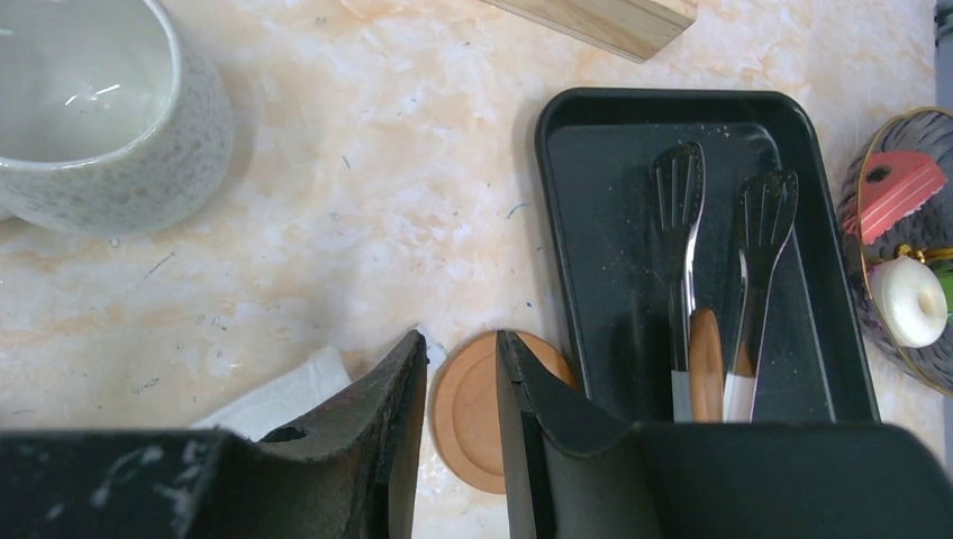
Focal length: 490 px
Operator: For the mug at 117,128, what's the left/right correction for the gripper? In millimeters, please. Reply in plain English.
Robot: Laterally, the mug at 117,128 lies away from the gripper tips by 165 millimeters left.
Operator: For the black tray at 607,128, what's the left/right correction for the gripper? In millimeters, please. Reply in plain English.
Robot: Laterally, the black tray at 607,128 lies away from the gripper tips by 93 millimeters right.
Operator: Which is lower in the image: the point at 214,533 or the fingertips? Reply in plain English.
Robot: In the image, the point at 214,533 appears lower than the fingertips.
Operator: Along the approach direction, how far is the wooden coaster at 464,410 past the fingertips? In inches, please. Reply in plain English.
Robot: For the fingertips to be even with the wooden coaster at 464,410, the arm must advance 1.3 inches.
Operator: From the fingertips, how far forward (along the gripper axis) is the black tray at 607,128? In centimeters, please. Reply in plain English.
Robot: Along the tool axis, the black tray at 607,128 sits beyond the tool tip by 20.7 centimeters.
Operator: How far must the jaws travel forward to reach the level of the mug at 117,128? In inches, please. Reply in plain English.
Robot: Only counting the approach direction, the mug at 117,128 is forward of the fingertip plane by 4.6 inches.
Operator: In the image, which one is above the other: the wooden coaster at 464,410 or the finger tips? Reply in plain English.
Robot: The finger tips appear above the wooden coaster at 464,410 in the image.
